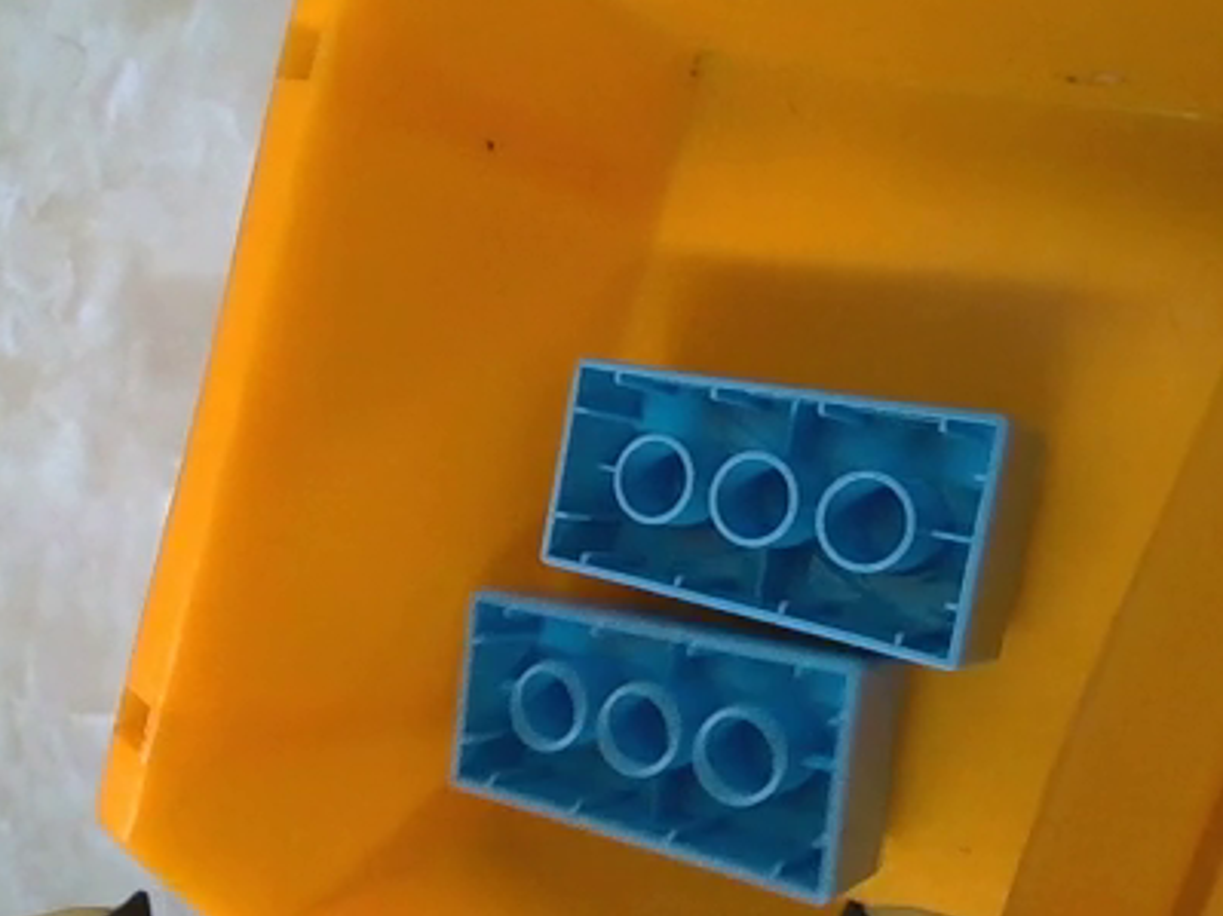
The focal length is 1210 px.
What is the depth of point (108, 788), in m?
0.167
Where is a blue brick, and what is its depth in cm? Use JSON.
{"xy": [731, 752], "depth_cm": 16.6}
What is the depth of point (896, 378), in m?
0.177
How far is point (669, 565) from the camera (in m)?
0.178
